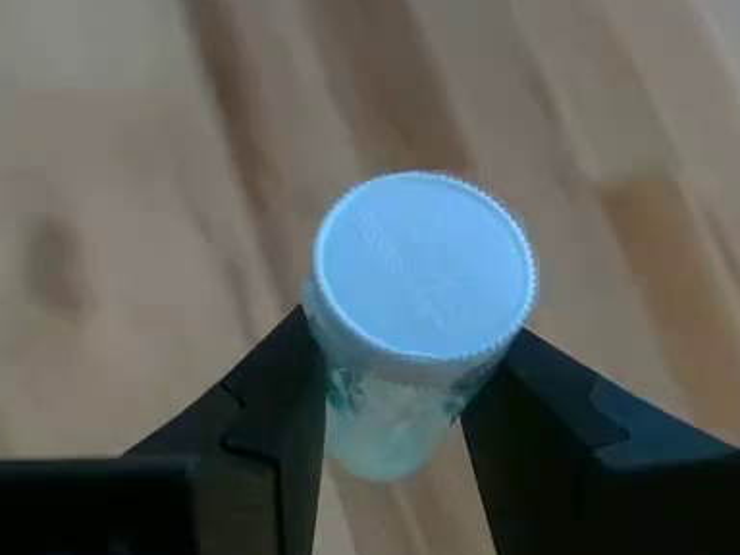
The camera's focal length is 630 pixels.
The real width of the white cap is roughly 27 millimeters.
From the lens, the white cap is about 74 millimeters away.
